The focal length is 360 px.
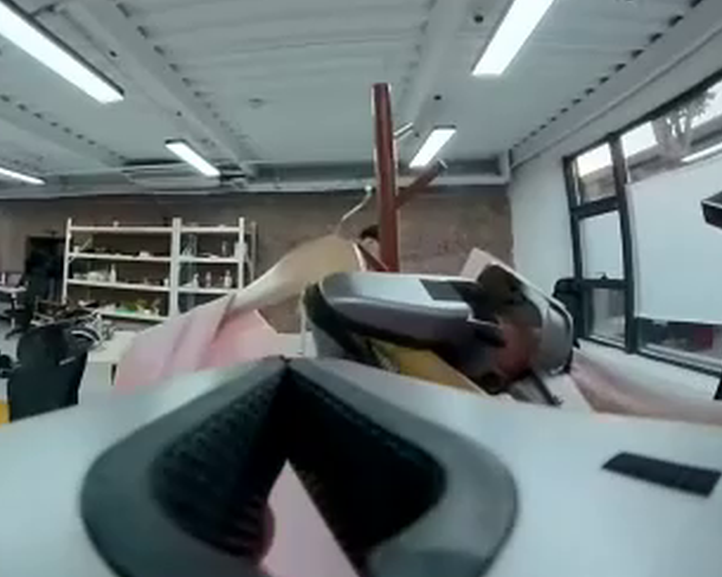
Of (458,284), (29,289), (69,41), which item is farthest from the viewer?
(29,289)

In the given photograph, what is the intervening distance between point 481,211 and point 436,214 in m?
0.64

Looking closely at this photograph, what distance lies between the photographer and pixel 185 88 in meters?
2.35

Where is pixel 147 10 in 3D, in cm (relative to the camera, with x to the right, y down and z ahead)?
(-119.8, -157.2, 141.0)

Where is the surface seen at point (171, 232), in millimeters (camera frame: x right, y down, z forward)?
(-2316, -611, 3988)

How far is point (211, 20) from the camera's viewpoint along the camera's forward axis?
162.4 cm

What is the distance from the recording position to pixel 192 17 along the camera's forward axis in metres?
1.56

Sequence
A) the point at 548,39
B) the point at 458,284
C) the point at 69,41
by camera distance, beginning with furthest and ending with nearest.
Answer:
the point at 548,39 → the point at 69,41 → the point at 458,284

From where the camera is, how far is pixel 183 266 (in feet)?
13.54

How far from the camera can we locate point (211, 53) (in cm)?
198.7

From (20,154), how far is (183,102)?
115.95 inches

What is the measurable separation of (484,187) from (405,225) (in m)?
1.21

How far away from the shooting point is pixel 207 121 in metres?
2.91

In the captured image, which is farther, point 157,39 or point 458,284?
point 157,39

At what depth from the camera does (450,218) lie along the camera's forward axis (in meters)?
4.72

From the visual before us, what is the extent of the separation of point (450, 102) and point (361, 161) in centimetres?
172.2

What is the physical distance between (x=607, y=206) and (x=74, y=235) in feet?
21.69

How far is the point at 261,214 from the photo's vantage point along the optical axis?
4.30m

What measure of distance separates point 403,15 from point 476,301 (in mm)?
2294

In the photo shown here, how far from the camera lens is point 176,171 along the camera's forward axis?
384.2 cm

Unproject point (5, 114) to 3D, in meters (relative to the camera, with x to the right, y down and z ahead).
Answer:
(-3.362, -1.479, 2.100)

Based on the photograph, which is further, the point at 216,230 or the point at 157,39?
the point at 216,230

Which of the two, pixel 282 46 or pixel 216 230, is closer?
pixel 282 46
